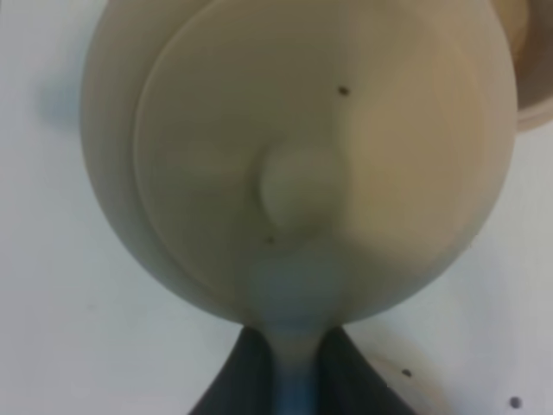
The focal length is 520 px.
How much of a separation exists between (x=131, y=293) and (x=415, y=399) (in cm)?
18.6

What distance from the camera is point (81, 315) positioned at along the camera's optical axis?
358mm

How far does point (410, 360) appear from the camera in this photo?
0.293 metres

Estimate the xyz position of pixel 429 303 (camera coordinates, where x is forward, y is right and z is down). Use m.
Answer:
(0.281, 0.082, 0.052)

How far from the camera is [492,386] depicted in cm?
28.0

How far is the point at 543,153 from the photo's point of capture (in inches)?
9.58

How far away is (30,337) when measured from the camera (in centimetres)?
37.6

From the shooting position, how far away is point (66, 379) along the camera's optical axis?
381 mm

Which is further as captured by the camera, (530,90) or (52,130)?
(52,130)

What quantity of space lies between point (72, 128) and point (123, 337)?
142 mm

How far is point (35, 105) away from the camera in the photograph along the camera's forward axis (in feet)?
1.058

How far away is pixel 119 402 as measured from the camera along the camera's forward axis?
37.8 centimetres

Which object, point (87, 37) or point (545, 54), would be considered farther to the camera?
point (87, 37)

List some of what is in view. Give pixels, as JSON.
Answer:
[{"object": "lid", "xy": [299, 186]}]

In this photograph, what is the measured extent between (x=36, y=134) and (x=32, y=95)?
2.4cm

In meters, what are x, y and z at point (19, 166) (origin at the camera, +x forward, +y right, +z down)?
(0.337, -0.163, -0.025)

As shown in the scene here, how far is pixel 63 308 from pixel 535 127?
306 millimetres
